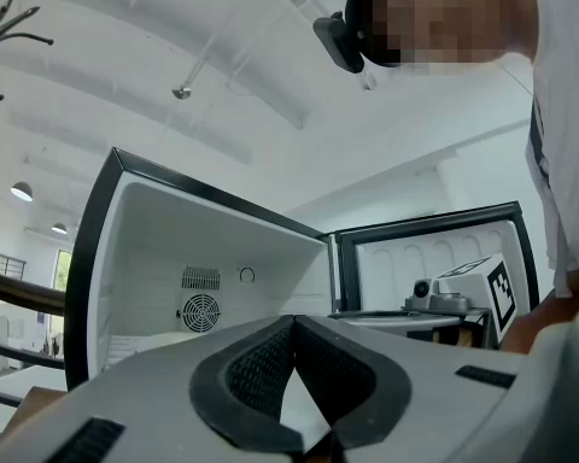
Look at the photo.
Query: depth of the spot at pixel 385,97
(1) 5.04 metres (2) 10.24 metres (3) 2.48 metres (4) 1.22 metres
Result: 3
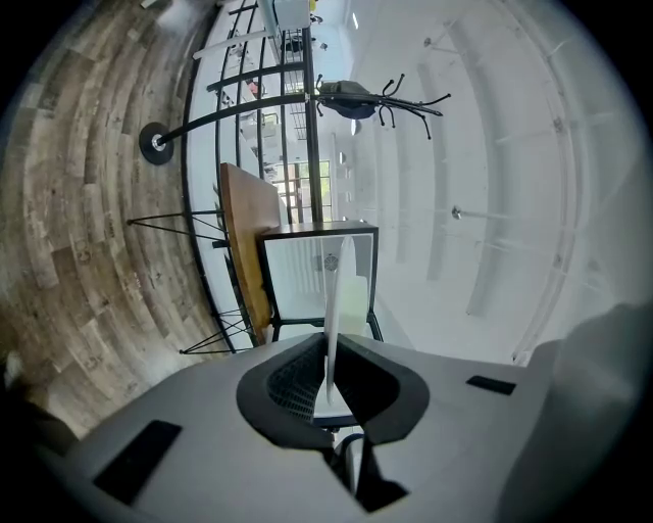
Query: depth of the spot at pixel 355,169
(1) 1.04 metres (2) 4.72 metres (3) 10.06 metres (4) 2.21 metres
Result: 2
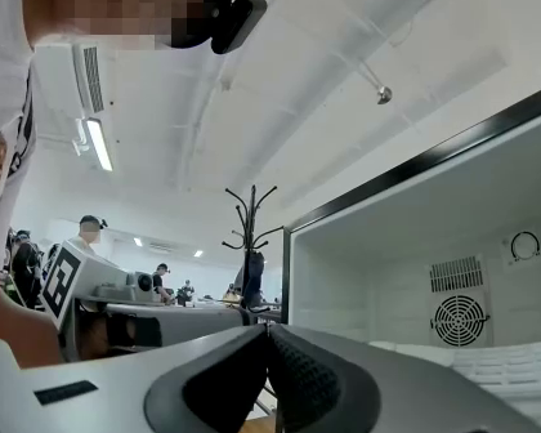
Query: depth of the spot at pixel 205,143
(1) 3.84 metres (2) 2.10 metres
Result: 1
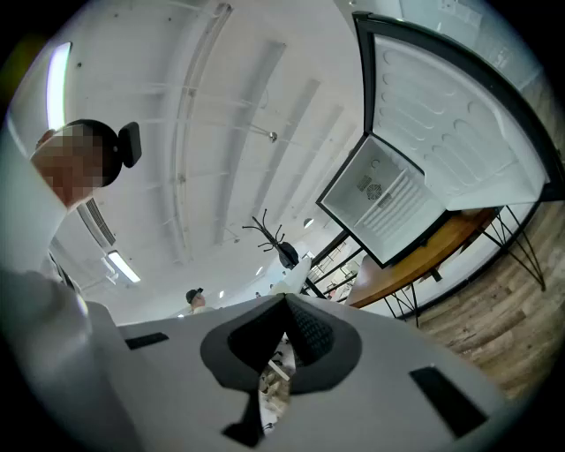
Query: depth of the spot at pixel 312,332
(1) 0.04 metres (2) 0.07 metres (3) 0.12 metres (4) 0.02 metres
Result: 2
